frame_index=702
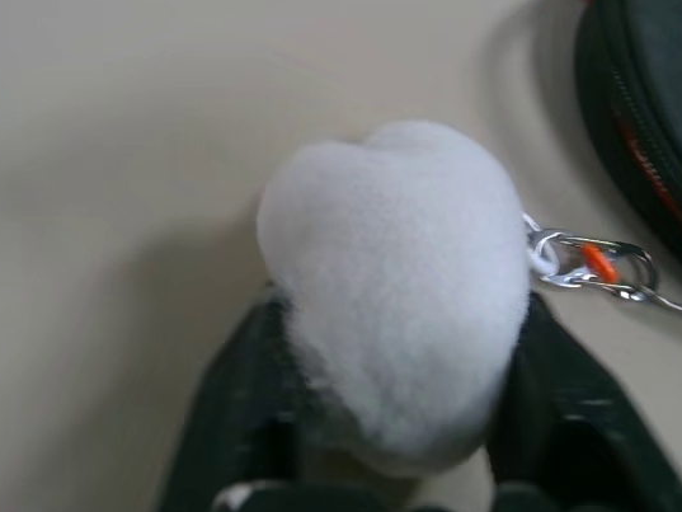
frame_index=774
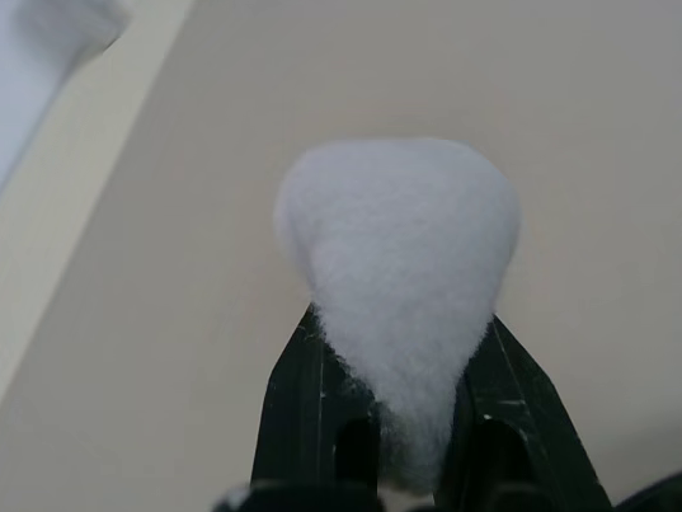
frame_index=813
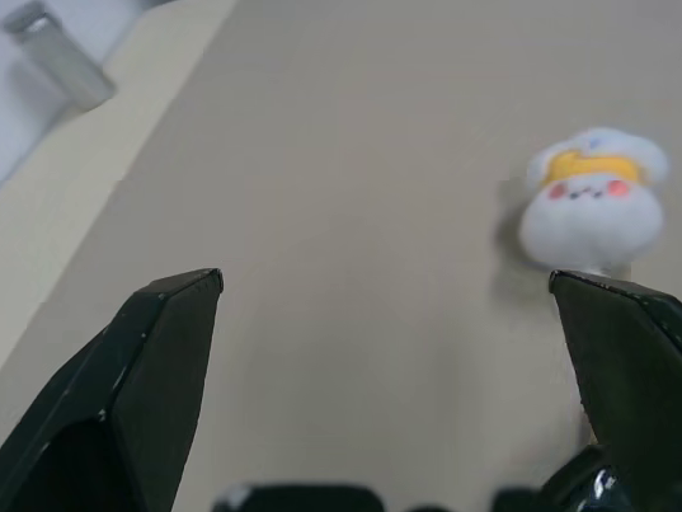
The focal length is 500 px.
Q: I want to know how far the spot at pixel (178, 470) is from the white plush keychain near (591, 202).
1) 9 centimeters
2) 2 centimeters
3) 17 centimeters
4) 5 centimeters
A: 3
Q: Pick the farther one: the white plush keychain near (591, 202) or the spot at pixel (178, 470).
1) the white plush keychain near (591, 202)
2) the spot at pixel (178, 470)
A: 1
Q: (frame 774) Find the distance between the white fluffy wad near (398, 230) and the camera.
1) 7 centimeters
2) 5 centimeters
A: 1
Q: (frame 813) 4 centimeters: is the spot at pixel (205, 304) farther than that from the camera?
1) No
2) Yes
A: 2
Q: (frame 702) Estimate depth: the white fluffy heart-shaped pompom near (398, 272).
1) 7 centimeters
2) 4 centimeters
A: 1
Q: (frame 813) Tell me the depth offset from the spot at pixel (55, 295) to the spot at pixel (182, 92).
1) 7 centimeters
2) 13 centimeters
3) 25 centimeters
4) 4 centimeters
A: 2
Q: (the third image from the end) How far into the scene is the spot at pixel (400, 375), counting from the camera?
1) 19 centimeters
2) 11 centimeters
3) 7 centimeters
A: 3
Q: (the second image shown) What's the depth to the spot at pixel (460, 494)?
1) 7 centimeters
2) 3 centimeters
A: 1
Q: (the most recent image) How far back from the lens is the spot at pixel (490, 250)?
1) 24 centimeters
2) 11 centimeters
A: 1
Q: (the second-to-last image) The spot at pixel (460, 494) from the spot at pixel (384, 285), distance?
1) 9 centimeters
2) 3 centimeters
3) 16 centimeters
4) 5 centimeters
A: 2
